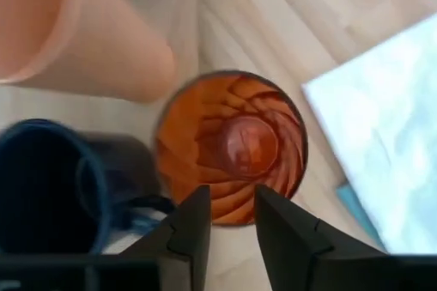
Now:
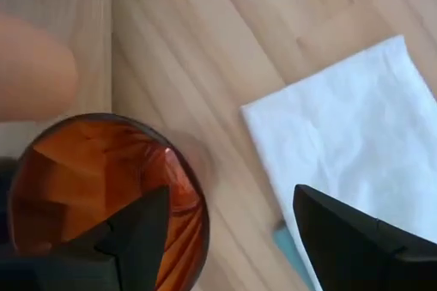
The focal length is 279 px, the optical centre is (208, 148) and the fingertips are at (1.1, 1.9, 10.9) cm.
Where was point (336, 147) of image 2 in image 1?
[387, 114]
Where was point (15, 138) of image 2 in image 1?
[122, 115]
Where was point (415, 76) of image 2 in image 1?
out of view
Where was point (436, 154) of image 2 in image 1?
out of view
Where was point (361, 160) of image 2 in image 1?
[412, 122]
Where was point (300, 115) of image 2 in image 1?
[355, 87]
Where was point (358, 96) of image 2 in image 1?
[406, 68]
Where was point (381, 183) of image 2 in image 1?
[431, 140]
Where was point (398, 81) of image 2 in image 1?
out of view
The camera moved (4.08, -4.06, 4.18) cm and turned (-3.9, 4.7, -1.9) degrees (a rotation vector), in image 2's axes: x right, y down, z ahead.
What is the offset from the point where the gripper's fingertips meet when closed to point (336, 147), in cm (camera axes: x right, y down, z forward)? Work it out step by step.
In image 1: (387, 114)
Lens distortion: small
With the camera's turn undone = (387, 114) rotated by (3.9, -4.7, 1.9) degrees = (359, 102)
Disparity in y = 102 − 147 = -45 px
Pixels from centre = 102 − 148 = -46 px
Depth = (focal length × move down − pixels from centre × move ahead) ÷ disparity = (279 × (-4.06) − (-46) × 4.18) ÷ (-45) = (-1132.74 − (-192.28)) ÷ (-45) = -940.46 ÷ (-45) = 20.9 cm
Right of the camera = (x − centre x) × depth ÷ focal length = (336 − 208) × 20.9 ÷ 279 = 9.6 cm
Down from the camera = (y − centre y) × depth ÷ focal length = (147 − 148) × 20.9 ÷ 279 = -0.1 cm
From the fingertips = (right, down, depth) − fingertips = (9.6, -0.1, 20.9) − (1.1, 1.9, 10.9) = (8.5, -2.0, 10.0) cm
Is that point where the fingertips would close? no
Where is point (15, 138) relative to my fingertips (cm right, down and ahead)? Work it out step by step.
In image 1: (122, 115)
Lens distortion: small
With the camera's turn undone = (122, 115) rotated by (3.9, -4.7, 1.9) degrees = (97, 91)
Disparity in x = 97 − 15 = 82 px
Pixels from centre = 97 − 208 = -111 px
Depth = (focal length × move right − pixels from centre × move ahead) ÷ disparity = (279 × 4.08 − (-111) × 4.18) ÷ 82 = (1138.32 − (-463.98)) ÷ 82 = 1602.3 ÷ 82 = 19.5 cm
Right of the camera = (x − centre x) × depth ÷ focal length = (15 − 208) × 19.5 ÷ 279 = -13.5 cm
Down from the camera = (y − centre y) × depth ÷ focal length = (138 − 148) × 19.5 ÷ 279 = -0.7 cm
From the fingertips = (right, down, depth) − fingertips = (-13.5, -0.7, 19.5) − (1.1, 1.9, 10.9) = (-14.6, -2.6, 8.6) cm
Is that point where the fingertips would close? no
